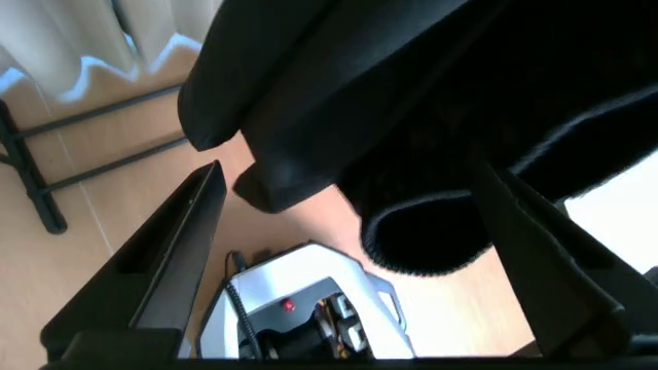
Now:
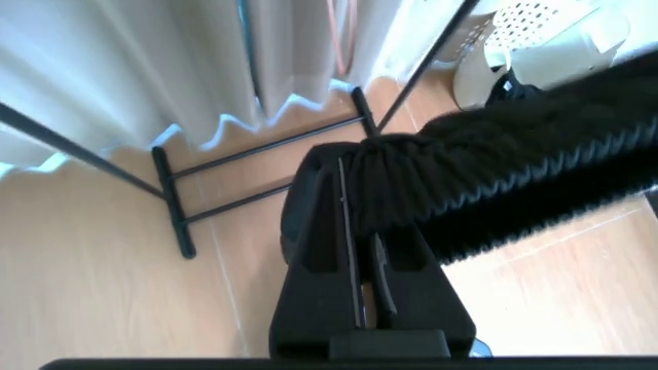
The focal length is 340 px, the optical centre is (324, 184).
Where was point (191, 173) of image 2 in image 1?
[48, 130]
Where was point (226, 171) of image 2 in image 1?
[98, 126]
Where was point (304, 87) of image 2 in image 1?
[188, 25]
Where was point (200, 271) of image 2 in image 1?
[75, 247]
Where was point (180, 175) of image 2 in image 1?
[31, 133]
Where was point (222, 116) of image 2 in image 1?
[84, 59]
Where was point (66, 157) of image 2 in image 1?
out of view
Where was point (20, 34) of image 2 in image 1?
out of view
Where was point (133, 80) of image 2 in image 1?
out of view
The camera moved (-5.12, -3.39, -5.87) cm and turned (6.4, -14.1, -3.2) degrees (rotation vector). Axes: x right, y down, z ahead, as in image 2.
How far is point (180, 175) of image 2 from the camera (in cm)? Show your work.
In image 1: (31, 133)
Lens distortion: small
Corrected for the turn = (31, 133) rotated by (-6.4, 14.1, 3.2) degrees = (157, 165)
Disparity in x = 157 - 180 = -23 px
Pixels from centre = 157 - 324 = -167 px
Depth = (focal length * move right - pixels from centre * move ahead) / disparity = (340 * (-5.12) - (-167) * (-5.87)) / (-23) = (-1740.8 - 980.29) / (-23) = -2721.09 / (-23) = 118.3 cm
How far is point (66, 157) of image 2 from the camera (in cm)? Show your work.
In image 1: out of view, so can't triangulate
Depth ≈ 115.9 cm
